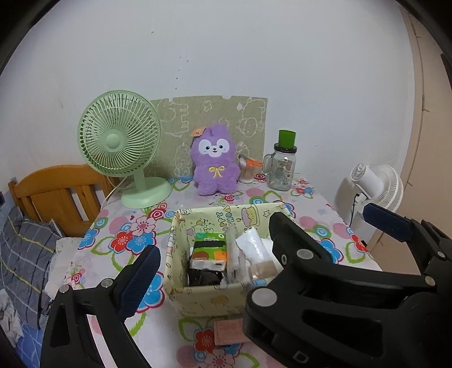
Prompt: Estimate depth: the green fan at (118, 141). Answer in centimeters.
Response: Depth: 30.7 centimeters.

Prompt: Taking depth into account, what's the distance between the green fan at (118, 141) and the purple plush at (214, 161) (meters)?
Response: It's about 0.267 meters.

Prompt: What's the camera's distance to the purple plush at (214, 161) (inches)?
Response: The camera is 19.1 inches from the purple plush at (214, 161).

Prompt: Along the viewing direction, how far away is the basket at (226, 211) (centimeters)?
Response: Roughly 29.6 centimeters from the viewpoint.

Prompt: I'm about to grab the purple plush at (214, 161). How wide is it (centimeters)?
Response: 12.9 centimeters, roughly.

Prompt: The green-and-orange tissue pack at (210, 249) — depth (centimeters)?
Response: 26.5 centimeters, roughly.

